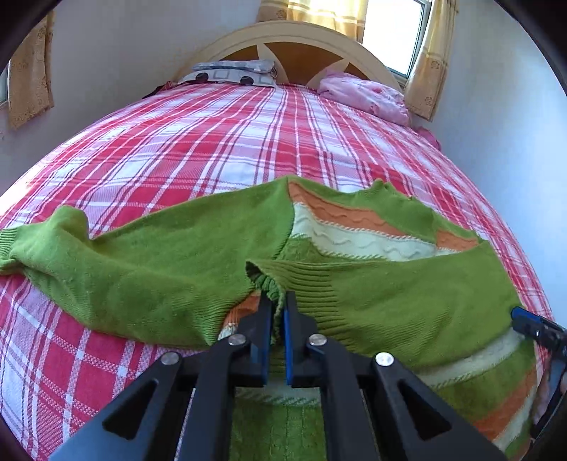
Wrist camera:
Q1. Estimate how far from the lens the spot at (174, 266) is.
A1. It's roughly 6in from the lens.

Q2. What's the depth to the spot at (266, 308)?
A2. That's 4in.

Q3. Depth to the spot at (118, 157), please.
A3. Its depth is about 11in.

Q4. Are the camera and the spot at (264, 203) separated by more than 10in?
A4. No

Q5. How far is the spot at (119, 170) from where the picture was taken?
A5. The depth is 9in.

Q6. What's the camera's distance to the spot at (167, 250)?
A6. Depth: 6in.

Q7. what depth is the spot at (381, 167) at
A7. 14in from the camera.

